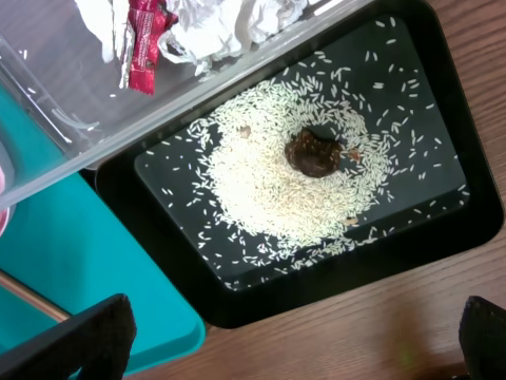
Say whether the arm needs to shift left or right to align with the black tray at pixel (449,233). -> Right
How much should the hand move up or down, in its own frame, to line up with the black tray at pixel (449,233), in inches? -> Down 3.1 inches
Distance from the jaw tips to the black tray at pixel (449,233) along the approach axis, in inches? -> Roughly 6.6 inches
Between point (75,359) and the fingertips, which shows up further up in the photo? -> The fingertips
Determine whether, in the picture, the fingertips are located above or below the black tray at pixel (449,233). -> Below
